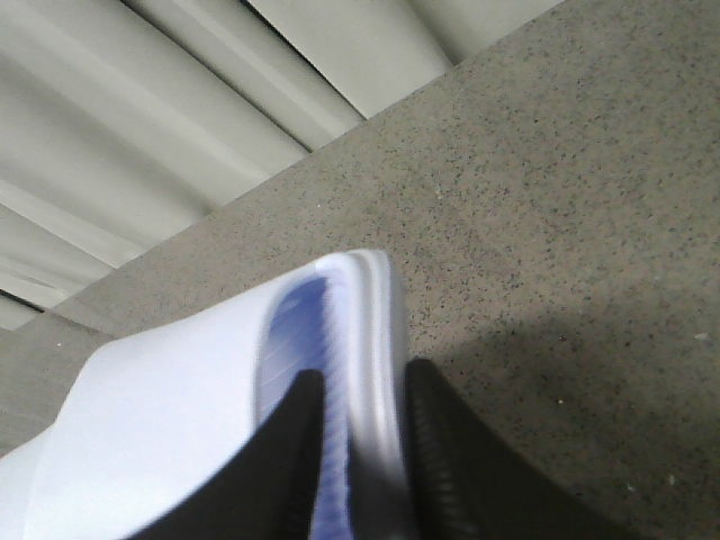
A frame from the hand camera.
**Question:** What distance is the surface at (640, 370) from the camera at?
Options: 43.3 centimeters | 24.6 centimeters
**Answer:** 24.6 centimeters

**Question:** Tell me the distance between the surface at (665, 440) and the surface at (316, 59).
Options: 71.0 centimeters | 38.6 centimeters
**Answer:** 38.6 centimeters

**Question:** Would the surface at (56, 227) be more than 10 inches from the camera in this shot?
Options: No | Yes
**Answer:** Yes

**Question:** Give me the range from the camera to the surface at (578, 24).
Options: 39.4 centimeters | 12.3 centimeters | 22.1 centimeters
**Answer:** 39.4 centimeters

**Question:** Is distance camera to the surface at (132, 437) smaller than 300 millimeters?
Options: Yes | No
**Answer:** Yes

